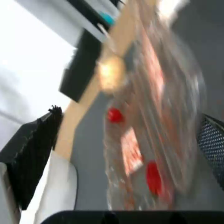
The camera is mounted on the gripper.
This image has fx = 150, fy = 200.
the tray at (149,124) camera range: 245mm
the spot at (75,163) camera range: 460mm
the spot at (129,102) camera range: 310mm
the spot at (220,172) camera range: 88mm
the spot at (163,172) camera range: 195mm
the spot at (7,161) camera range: 71mm
